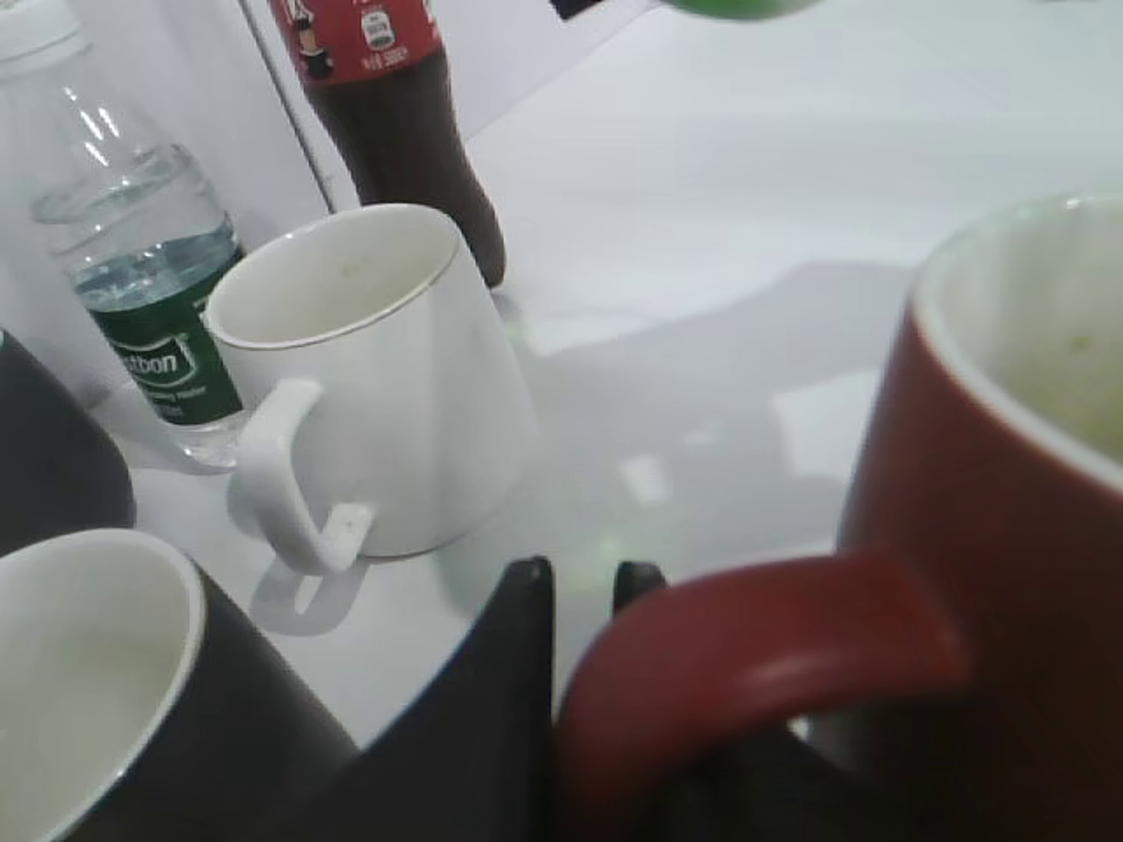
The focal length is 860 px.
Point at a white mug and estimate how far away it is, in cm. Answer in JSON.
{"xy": [378, 376], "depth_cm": 23.6}
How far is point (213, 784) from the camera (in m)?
0.151
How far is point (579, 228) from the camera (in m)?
0.416
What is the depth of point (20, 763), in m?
0.191
